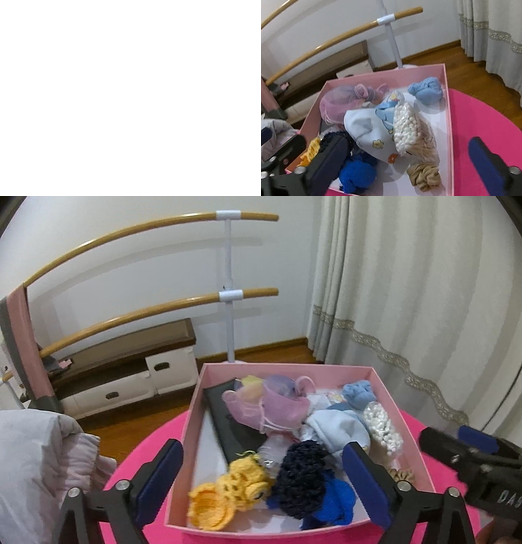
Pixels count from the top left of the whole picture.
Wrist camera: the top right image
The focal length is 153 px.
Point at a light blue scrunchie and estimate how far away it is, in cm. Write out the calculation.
Pixel: (428, 91)
Edge pixels: (415, 97), (441, 87)
Span in pixels = √((441 - 415)² + (97 - 87)²) = 28 px
True span ≈ 5.1 cm
Depth = focal length × true span / span in pixels = 153 × 5.1 / 28 = 27.9 cm
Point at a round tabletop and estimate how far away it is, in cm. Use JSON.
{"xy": [494, 129], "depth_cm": 22.0}
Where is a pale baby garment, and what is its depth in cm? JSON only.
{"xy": [369, 131], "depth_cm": 19.2}
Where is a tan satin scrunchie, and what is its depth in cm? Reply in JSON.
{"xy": [425, 176], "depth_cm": 17.2}
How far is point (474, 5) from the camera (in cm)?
96.1
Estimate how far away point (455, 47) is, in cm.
173.0
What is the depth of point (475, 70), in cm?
138.4
